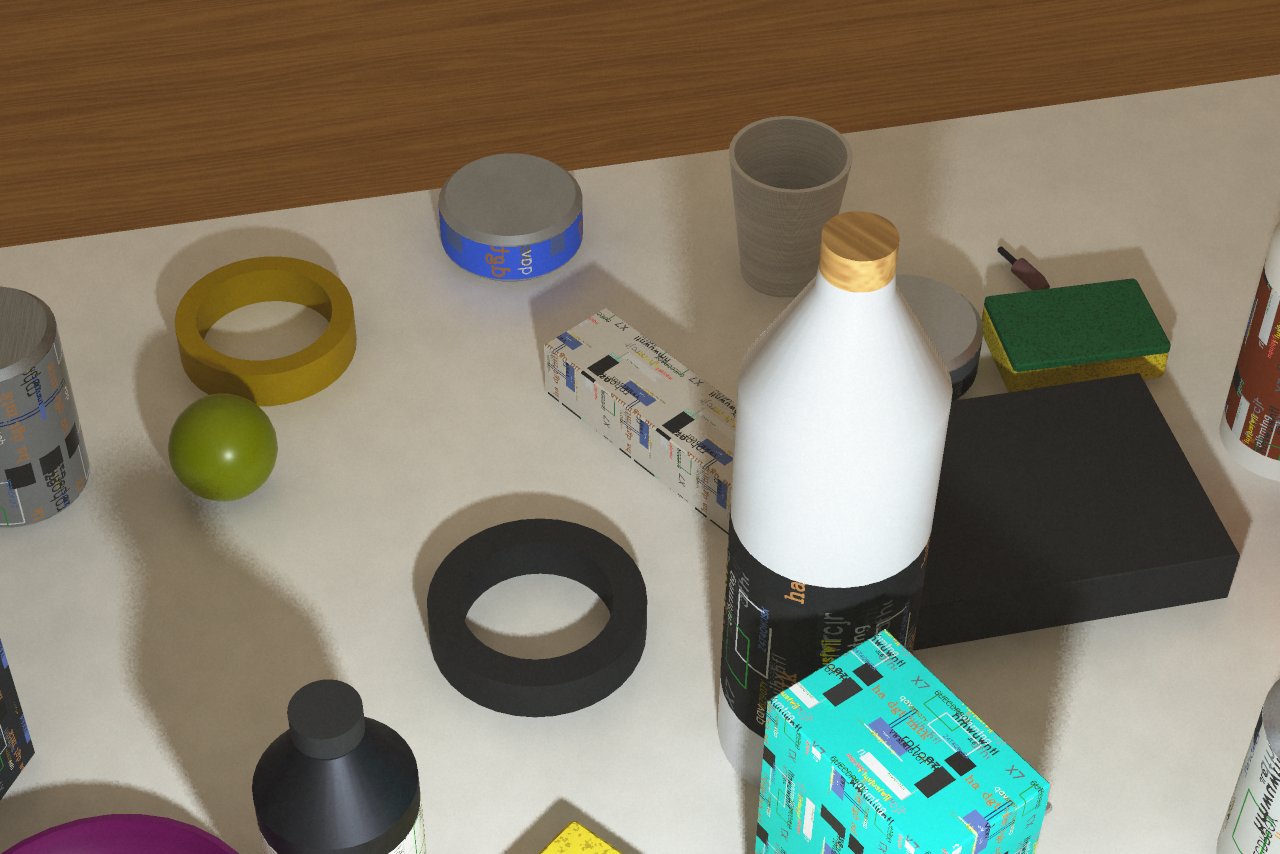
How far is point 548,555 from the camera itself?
1130mm

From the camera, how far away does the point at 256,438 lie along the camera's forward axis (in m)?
1.144

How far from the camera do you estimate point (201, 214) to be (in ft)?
7.542

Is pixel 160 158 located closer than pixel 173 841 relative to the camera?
No

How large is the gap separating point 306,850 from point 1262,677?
1.610 feet

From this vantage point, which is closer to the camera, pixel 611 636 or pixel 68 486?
pixel 611 636

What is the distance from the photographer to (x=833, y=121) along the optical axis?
2.423 meters

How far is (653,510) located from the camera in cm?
117.3

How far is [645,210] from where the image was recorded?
1.349 m

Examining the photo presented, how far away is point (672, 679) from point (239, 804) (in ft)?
0.714

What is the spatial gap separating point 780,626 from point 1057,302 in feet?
1.243

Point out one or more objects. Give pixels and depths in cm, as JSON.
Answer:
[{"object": "box", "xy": [1065, 515], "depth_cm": 112.7}]

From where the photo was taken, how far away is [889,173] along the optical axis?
4.517ft

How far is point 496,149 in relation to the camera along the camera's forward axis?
2381 mm

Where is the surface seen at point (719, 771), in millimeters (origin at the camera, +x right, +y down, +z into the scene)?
(38, 164, 1053)

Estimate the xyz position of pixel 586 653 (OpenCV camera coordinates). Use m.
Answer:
(-0.026, 0.110, 1.073)

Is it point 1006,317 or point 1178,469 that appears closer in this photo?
point 1178,469

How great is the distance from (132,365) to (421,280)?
0.572 feet
